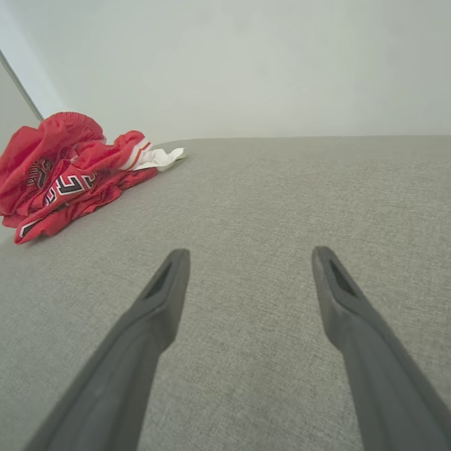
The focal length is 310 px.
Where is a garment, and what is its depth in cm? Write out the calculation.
Location: (61, 172)
Edge pixels: (48, 117), (100, 207)
Apparent span = √((100 - 48)² + (207 - 117)²) = 104 px
Real span ≈ 12.7 cm
Distance = focal length · real span / apparent span = 310 · 12.7 / 104 = 37.9 cm
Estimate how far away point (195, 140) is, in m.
0.54
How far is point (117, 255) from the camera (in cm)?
29.6
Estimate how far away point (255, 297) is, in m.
0.21
